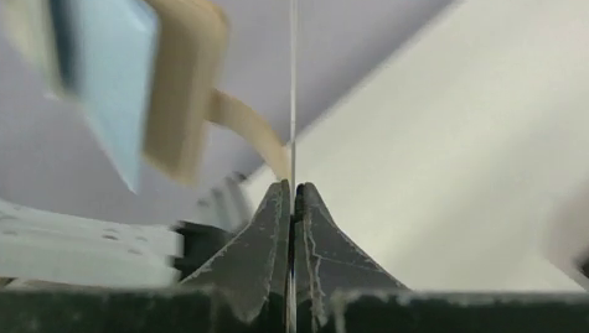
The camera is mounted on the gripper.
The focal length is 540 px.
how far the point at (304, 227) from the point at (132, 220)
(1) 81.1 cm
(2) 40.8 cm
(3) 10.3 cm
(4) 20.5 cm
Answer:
1
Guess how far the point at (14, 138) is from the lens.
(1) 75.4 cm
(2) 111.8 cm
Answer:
1
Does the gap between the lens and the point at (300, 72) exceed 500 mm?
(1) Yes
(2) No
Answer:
1
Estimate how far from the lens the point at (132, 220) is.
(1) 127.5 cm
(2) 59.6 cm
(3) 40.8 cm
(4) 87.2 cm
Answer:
4
